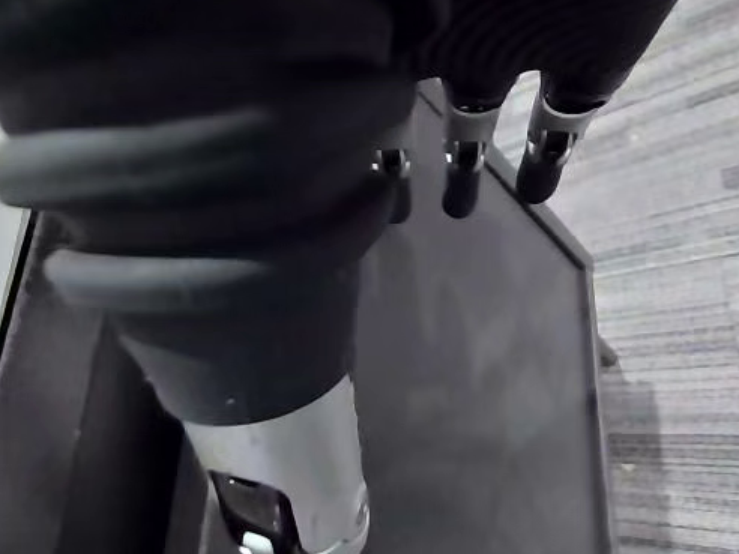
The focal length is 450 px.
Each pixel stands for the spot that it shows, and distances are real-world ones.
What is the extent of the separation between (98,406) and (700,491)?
0.639 metres

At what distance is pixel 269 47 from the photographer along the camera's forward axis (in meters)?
0.042

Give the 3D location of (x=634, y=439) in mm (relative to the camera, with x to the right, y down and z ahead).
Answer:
(343, 210, 559)

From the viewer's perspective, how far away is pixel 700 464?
50.6 centimetres

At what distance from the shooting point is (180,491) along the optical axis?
10.5 cm

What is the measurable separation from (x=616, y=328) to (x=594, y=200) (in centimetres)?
21.2

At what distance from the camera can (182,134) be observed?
0.144 ft

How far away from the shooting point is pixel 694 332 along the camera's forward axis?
55.4 cm

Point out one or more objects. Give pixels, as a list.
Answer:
- dark cabinet (481, 419)

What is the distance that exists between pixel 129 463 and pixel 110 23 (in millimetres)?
90

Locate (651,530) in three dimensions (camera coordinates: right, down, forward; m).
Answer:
(0.342, 0.308, 0.516)

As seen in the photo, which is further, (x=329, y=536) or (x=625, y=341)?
(x=625, y=341)

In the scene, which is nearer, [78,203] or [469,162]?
[78,203]

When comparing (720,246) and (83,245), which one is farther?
(720,246)

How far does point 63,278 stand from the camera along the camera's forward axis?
5.3cm

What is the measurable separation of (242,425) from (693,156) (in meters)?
0.757

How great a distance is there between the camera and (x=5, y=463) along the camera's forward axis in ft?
0.270

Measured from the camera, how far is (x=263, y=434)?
0.066 m
